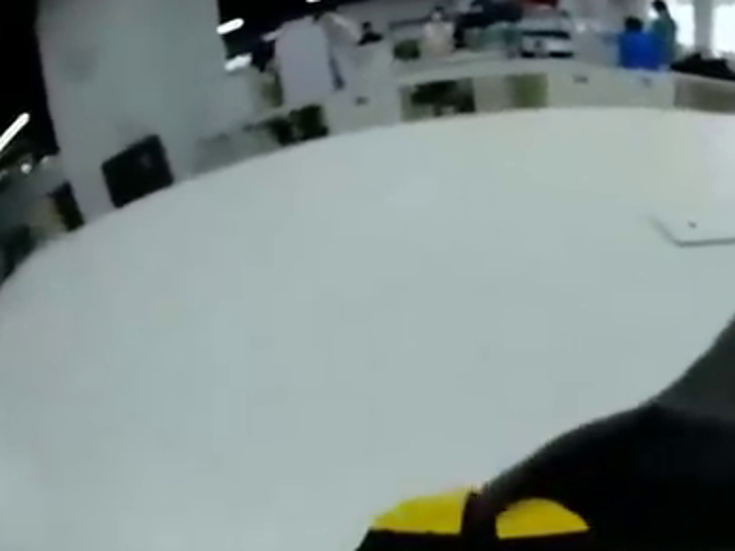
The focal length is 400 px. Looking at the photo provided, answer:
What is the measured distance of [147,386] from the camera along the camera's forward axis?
0.273 m

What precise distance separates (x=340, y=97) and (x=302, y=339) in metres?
1.890

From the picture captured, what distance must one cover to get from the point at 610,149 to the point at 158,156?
7.141ft

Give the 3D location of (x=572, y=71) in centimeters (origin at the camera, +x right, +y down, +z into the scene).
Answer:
(97.2, -109.8, 170.5)

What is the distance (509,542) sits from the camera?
70mm

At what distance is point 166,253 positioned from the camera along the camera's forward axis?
520 millimetres

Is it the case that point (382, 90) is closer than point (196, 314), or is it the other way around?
point (196, 314)

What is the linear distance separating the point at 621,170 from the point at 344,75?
180.8 cm

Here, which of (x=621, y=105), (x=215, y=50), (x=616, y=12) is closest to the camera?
(x=621, y=105)

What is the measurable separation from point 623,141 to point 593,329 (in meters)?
0.448

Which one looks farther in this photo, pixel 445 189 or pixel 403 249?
pixel 445 189

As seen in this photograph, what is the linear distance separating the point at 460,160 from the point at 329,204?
0.181 m

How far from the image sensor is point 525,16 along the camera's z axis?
471.1 cm

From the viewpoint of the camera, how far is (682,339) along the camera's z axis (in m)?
0.173

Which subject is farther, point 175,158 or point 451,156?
point 175,158

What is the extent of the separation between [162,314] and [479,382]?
1.033ft

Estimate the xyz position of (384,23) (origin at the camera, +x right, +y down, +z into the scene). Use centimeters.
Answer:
(0.7, -370.6, 516.1)

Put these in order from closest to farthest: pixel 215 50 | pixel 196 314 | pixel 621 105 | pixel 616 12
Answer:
pixel 196 314, pixel 621 105, pixel 215 50, pixel 616 12

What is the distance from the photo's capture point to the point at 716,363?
140 mm

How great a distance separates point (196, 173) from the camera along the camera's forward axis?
7.415 feet

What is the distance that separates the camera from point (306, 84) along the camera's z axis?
1.941m

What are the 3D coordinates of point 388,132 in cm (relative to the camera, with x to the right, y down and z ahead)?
(3.0, -28.7, 77.9)

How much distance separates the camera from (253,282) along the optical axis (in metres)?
0.359
